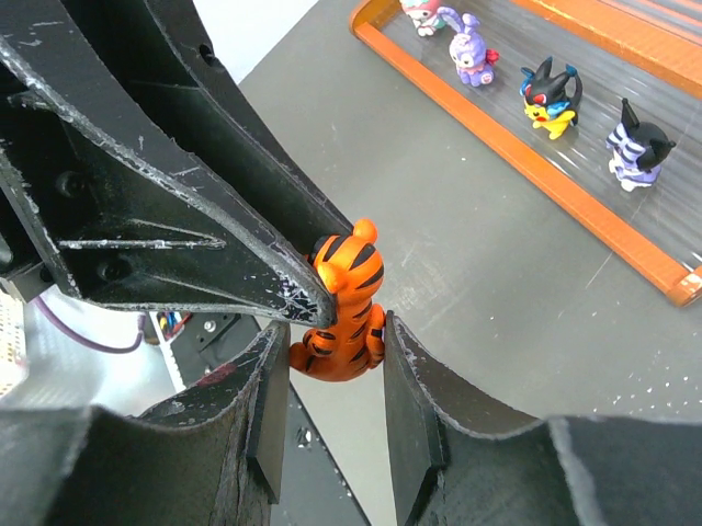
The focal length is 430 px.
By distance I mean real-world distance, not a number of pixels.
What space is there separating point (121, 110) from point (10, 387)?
73.1cm

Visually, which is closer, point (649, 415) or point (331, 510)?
point (649, 415)

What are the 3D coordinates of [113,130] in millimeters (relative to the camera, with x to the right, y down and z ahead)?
(-55, -31, 98)

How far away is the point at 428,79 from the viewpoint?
1.550ft

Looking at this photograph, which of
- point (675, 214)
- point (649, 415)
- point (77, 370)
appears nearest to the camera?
point (649, 415)

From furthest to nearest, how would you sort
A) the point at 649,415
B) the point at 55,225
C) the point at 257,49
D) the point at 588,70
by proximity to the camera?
the point at 257,49
the point at 588,70
the point at 649,415
the point at 55,225

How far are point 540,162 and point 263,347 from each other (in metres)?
0.342

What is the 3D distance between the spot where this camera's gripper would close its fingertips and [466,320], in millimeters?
256

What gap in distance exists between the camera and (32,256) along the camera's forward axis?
0.422 feet

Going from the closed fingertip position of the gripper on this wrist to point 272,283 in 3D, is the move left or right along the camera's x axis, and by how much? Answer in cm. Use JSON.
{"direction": "left", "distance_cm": 1.8}

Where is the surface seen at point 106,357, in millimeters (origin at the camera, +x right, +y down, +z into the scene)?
(-341, 127, 595)

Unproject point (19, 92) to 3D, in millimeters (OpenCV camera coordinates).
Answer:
(-78, -41, 100)

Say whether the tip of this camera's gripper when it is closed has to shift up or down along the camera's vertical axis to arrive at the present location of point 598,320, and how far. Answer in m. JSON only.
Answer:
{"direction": "down", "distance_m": 0.022}

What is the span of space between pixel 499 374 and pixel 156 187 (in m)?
0.314

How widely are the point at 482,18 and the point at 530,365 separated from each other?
392 mm

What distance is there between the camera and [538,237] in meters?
0.376

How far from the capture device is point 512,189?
40.3 centimetres

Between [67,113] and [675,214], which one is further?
[675,214]

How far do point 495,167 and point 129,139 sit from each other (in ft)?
1.244

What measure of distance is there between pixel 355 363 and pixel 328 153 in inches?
18.25

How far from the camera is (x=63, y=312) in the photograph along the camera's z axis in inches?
26.75

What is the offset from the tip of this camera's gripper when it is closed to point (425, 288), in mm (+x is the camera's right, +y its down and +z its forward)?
(74, 1, 261)

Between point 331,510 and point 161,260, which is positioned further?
point 331,510

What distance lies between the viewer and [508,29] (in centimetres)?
46.5

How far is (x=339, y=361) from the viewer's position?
0.102 meters

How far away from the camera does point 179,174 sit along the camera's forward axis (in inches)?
4.15

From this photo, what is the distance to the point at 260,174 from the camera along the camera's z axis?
0.133 meters
